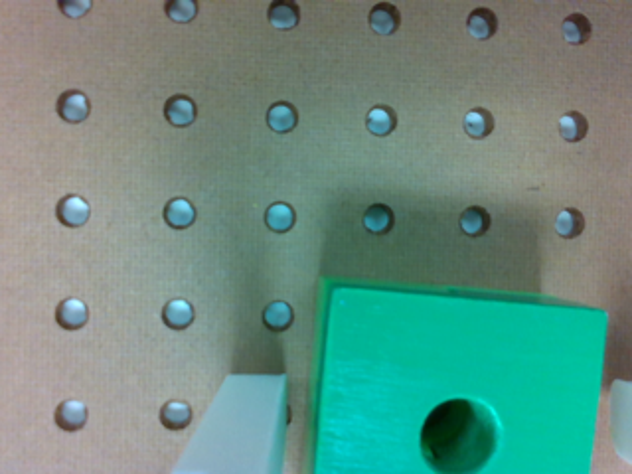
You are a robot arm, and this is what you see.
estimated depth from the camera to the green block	12.6 centimeters
